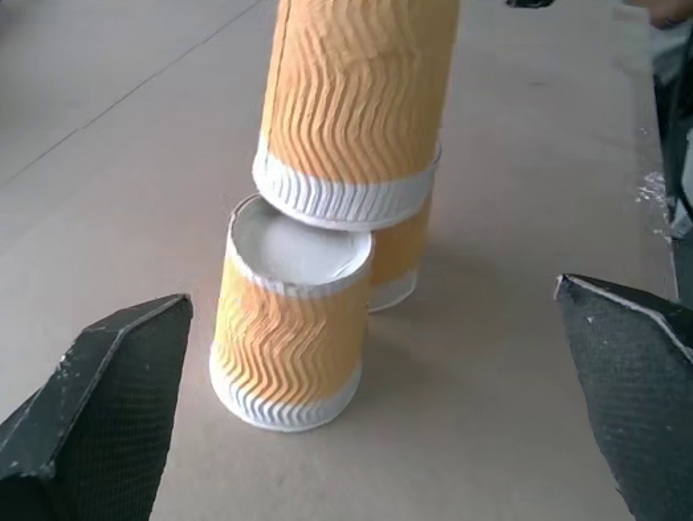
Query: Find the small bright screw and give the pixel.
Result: There isn't a small bright screw in this view.
